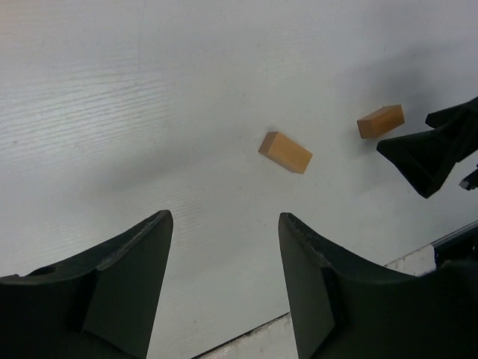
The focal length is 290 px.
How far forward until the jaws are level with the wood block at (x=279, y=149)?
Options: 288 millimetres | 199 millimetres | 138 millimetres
138 millimetres

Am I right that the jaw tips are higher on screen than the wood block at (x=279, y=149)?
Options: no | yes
no

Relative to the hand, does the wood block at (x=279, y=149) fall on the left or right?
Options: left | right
right

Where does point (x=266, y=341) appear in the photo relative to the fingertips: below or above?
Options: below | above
below

